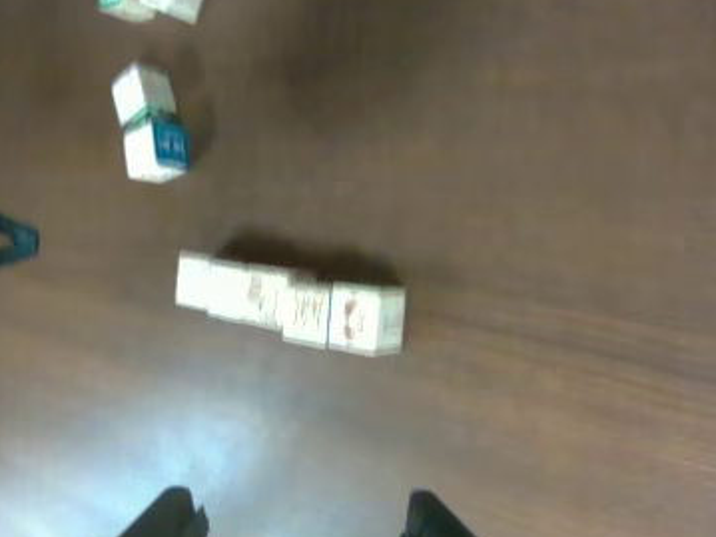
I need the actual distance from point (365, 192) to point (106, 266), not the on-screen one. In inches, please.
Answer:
9.7
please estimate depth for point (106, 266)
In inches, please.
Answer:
19.6
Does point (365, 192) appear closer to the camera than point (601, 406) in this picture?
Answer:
No
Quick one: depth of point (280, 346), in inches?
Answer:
15.7
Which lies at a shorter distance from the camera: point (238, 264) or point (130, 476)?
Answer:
point (238, 264)
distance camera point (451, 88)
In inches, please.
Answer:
13.3
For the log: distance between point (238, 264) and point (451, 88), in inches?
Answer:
6.8
